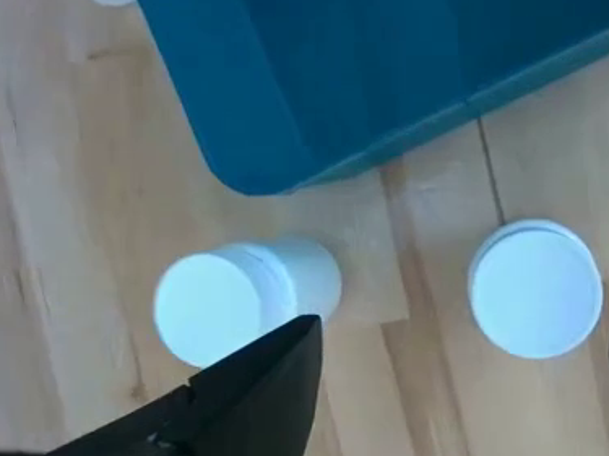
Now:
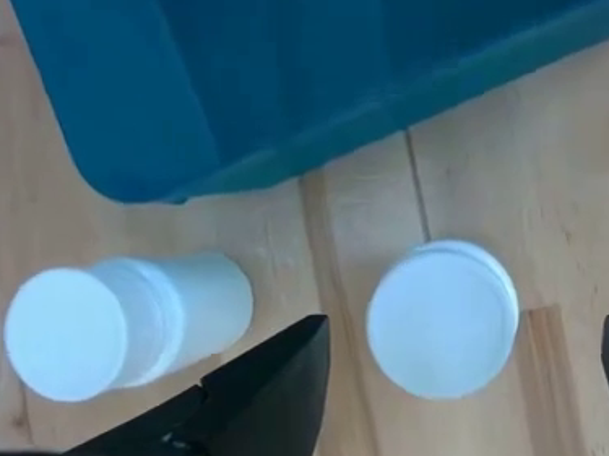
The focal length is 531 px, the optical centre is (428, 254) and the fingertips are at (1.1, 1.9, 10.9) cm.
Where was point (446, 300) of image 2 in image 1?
[543, 272]
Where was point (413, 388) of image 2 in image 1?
[512, 350]
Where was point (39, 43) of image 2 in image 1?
[173, 56]
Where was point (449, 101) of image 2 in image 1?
[518, 93]
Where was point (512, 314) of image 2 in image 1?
[597, 285]
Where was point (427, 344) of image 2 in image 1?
[527, 311]
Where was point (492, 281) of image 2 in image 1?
[582, 255]
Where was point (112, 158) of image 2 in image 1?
[237, 158]
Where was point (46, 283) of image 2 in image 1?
[189, 267]
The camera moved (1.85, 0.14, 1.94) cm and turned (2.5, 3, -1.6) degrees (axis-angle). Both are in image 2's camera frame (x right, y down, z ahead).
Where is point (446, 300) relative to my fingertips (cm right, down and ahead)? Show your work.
In image 1: (543, 272)
Lens distortion: small
Corrected for the turn = (543, 272) rotated by (-2.5, -3, 1.6) degrees = (514, 298)
Disparity in x = 514 - 446 = 68 px
Pixels from centre = 514 - 428 = 86 px
Depth = (focal length * move right - pixels from centre * move ahead) / disparity = (531 * 1.85 - 86 * 1.94) / 68 = (982.35 - 166.84) / 68 = 815.51 / 68 = 12.0 cm
Right of the camera = (x - centre x) * depth / focal length = (446 - 428) * 12.0 / 531 = 0.4 cm
Down from the camera = (y - centre y) * depth / focal length = (300 - 254) * 12.0 / 531 = 1.0 cm
From the fingertips = (right, down, depth) - fingertips = (0.4, 1.0, 12.0) - (1.1, 1.9, 10.9) = (-0.7, -0.9, 1.1) cm
Would the fingertips close on that exact spot? maybe
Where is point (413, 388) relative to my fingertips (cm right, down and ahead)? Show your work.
In image 1: (512, 350)
Lens distortion: small
Corrected for the turn = (512, 350) rotated by (-2.5, -3, 1.6) degrees = (481, 375)
Disparity in x = 481 - 413 = 68 px
Pixels from centre = 481 - 428 = 53 px
Depth = (focal length * move right - pixels from centre * move ahead) / disparity = (531 * 1.85 - 53 * 1.94) / 68 = (982.35 - 102.82) / 68 = 879.53 / 68 = 12.9 cm
Right of the camera = (x - centre x) * depth / focal length = (413 - 428) * 12.9 / 531 = -0.4 cm
Down from the camera = (y - centre y) * depth / focal length = (388 - 254) * 12.9 / 531 = 3.3 cm
From the fingertips = (right, down, depth) - fingertips = (-0.4, 3.3, 12.9) - (1.1, 1.9, 10.9) = (-1.5, 1.4, 2.0) cm
Would the fingertips close on that exact spot? no
